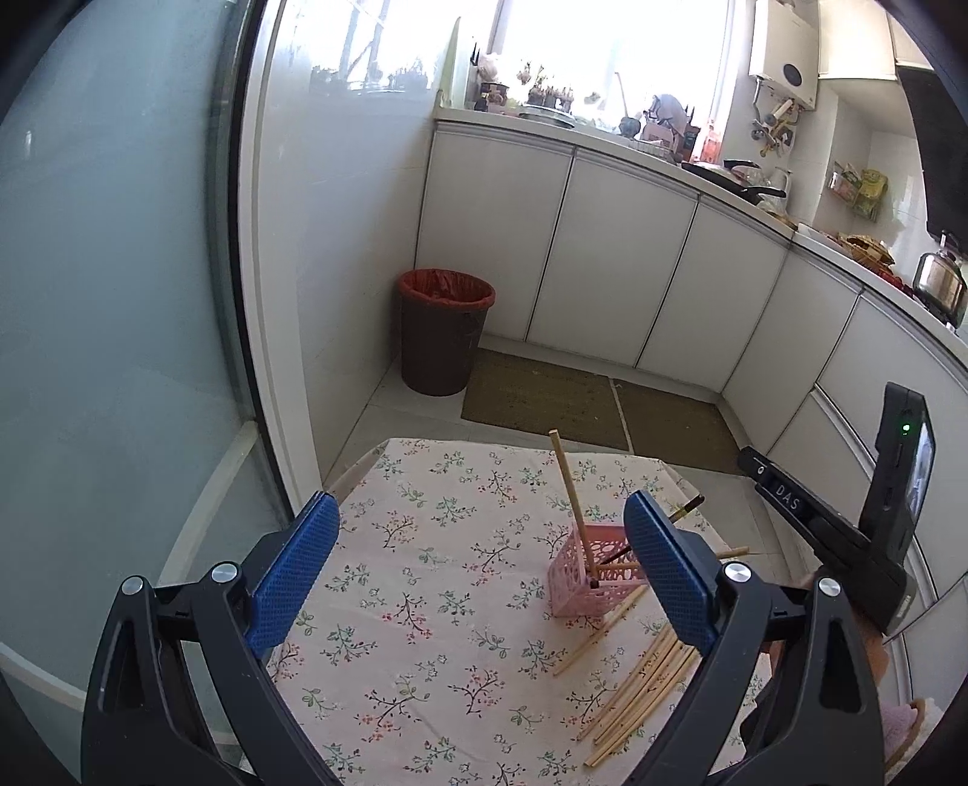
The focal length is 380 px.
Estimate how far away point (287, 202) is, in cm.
22.1
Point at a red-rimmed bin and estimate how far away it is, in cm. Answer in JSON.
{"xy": [445, 304], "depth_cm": 87.0}
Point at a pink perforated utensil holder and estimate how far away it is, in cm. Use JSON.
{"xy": [573, 596], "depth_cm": 33.2}
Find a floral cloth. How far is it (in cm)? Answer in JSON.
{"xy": [421, 650], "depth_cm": 31.4}
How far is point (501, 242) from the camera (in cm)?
104.9
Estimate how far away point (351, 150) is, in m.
0.492
